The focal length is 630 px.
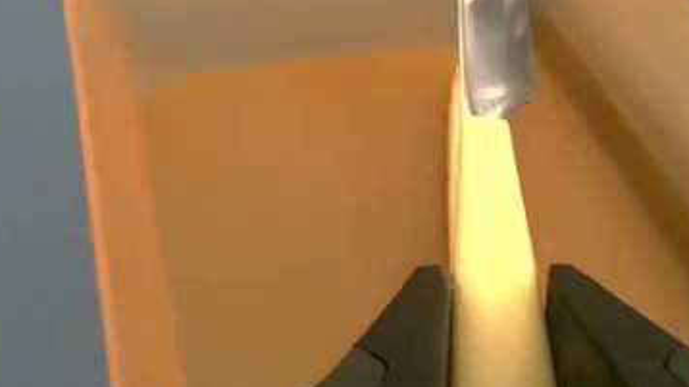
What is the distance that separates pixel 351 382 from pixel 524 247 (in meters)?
0.047

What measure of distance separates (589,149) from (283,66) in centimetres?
12.5

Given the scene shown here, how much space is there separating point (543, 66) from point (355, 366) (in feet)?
0.727

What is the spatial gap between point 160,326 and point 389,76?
0.131 metres

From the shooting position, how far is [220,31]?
23.6cm

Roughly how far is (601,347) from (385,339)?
2.6cm

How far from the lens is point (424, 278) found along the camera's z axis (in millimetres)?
98

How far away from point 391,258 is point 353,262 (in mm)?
13

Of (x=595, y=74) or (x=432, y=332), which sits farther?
(x=595, y=74)

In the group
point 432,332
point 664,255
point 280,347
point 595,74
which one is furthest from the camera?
point 595,74

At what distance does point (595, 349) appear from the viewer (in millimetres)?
72

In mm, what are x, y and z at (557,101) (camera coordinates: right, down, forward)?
(88, -38, 250)

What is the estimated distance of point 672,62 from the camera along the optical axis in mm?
211

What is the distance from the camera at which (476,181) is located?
0.113 m

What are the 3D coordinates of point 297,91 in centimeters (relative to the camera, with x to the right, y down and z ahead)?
(-1.7, -3.9, 24.5)

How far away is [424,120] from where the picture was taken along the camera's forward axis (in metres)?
0.241

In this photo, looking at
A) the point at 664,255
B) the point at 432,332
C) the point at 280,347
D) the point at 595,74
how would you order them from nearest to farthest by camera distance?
1. the point at 432,332
2. the point at 280,347
3. the point at 664,255
4. the point at 595,74

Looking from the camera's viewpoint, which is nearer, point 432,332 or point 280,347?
point 432,332

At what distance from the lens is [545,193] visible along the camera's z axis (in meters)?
0.222

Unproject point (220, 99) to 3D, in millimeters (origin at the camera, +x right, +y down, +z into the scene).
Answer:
(-44, -34, 237)

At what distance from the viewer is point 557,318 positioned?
0.285ft

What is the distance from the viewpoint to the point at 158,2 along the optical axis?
0.220 meters
